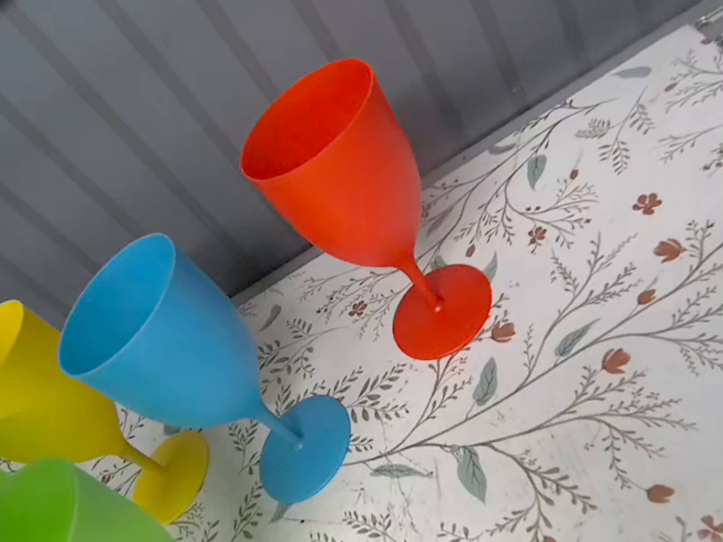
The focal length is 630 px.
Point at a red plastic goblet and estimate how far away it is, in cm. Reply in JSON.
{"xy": [330, 159], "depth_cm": 29.9}
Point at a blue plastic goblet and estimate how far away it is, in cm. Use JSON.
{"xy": [157, 341], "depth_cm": 30.2}
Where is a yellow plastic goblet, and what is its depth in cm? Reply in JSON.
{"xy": [7, 404], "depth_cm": 36.1}
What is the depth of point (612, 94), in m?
0.469
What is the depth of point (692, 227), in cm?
36.9
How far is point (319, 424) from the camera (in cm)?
43.5
